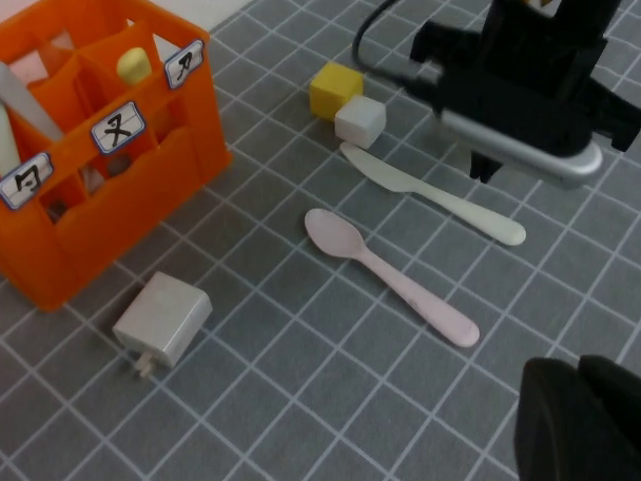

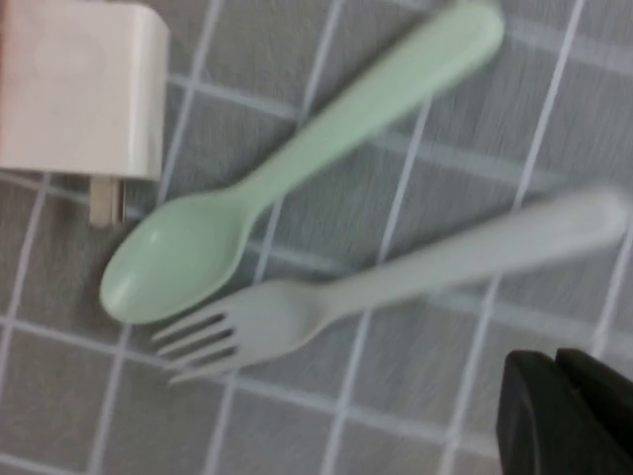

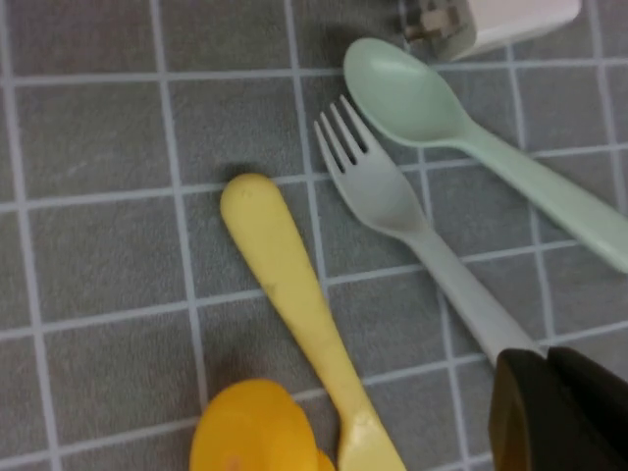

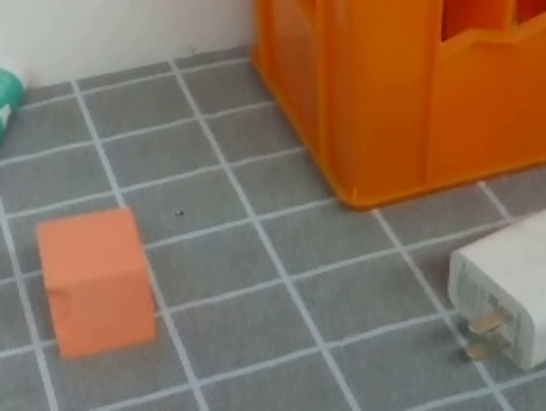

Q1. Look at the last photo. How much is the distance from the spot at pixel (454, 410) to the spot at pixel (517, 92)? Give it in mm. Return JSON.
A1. {"estimate_mm": 143}

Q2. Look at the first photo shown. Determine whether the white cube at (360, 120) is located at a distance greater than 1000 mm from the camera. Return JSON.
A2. {"estimate": false}

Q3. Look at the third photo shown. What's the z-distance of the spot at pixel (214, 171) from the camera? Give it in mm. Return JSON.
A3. {"estimate_mm": 215}

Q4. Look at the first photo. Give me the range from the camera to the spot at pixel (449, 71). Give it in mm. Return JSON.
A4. {"estimate_mm": 335}

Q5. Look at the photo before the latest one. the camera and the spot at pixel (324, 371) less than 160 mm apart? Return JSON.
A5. {"estimate": false}

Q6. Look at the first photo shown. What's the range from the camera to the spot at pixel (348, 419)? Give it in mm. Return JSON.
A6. {"estimate_mm": 425}

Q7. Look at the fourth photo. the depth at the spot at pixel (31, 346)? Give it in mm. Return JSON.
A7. {"estimate_mm": 437}

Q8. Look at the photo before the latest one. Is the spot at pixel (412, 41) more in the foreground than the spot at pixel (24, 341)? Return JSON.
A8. {"estimate": false}

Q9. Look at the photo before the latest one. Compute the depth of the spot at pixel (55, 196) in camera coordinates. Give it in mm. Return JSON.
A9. {"estimate_mm": 198}

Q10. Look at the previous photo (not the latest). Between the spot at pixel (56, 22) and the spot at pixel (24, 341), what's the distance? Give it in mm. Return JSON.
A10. {"estimate_mm": 108}

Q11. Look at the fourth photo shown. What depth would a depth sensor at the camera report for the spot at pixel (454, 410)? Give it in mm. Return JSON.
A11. {"estimate_mm": 403}

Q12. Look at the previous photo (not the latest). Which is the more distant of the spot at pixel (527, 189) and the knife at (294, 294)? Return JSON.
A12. {"estimate": "spot at pixel (527, 189)"}

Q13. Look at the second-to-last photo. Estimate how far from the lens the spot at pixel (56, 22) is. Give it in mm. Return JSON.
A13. {"estimate_mm": 204}

